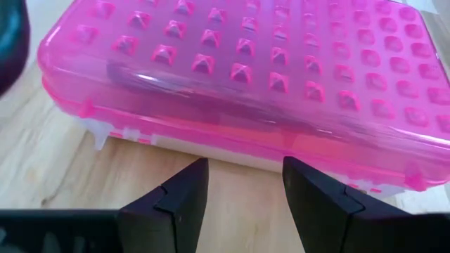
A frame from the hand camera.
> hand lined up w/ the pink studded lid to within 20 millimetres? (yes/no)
no
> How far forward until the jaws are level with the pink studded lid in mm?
10 millimetres
